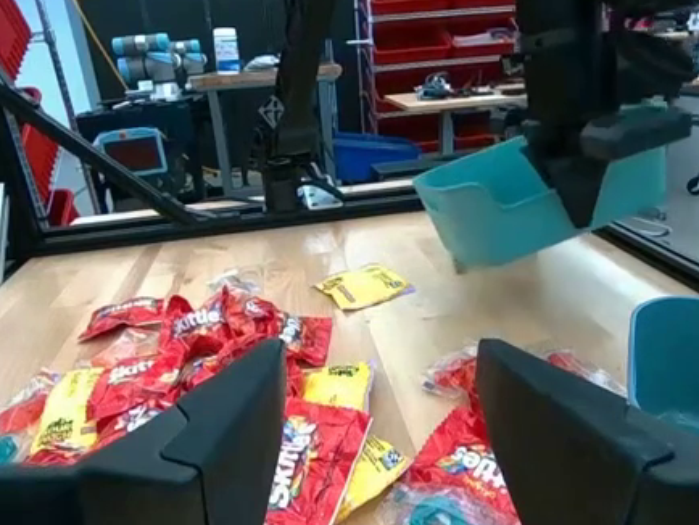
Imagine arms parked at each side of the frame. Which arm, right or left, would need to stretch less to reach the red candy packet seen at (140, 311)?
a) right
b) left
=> b)
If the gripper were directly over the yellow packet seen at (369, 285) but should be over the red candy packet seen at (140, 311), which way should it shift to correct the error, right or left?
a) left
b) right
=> a)
